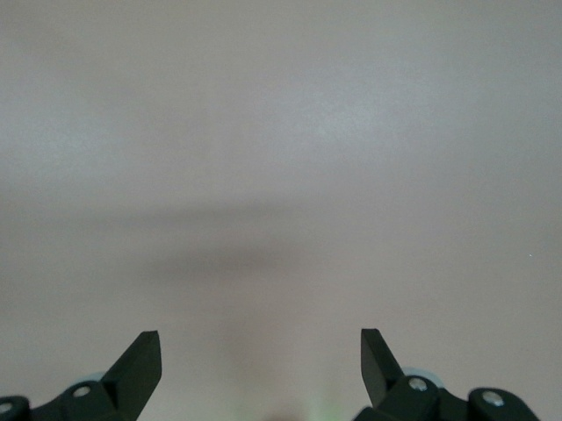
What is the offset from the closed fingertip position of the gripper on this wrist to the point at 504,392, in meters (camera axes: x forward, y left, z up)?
(-0.067, -0.075, 0.008)

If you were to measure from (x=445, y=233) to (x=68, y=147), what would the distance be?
722mm

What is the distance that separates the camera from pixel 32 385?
72.1cm

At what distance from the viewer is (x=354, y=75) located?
58.5cm

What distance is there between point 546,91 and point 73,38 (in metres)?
0.828

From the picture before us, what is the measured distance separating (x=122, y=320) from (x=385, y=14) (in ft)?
2.479

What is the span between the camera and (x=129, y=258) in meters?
0.664

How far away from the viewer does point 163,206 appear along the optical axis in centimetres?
64.3

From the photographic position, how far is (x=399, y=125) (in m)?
0.596

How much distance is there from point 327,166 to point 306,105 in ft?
0.372

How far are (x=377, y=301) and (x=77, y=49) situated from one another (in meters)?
0.719

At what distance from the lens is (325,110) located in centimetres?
59.8

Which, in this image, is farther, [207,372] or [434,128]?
[207,372]

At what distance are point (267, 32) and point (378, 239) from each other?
0.417 m

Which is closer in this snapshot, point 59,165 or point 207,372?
point 59,165

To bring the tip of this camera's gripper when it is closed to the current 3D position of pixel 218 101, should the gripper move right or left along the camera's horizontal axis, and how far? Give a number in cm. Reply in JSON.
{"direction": "left", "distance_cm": 10.5}

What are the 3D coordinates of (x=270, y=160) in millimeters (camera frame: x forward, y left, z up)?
(618, 22, 94)

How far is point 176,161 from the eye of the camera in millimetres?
626

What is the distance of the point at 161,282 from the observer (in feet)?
2.199

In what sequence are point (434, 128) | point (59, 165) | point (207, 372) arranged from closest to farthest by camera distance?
point (434, 128)
point (59, 165)
point (207, 372)

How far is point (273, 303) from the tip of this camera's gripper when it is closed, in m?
0.517

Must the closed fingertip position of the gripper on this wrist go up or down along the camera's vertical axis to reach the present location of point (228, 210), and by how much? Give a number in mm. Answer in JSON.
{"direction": "up", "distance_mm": 63}

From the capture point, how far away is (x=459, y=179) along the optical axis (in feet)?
1.990

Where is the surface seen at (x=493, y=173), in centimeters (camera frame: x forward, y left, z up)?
(60.2, -37.6, 6.9)

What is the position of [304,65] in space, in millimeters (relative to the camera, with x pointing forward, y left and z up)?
(586, -36, 254)

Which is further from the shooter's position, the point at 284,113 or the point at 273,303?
the point at 273,303

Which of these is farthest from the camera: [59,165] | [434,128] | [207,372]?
[207,372]
